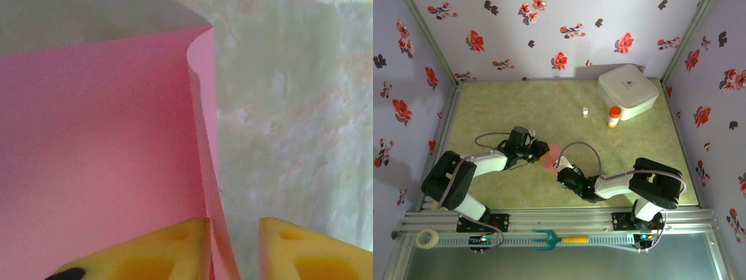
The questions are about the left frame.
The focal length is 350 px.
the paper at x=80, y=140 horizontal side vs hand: Left
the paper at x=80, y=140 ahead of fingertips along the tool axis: 2 centimetres
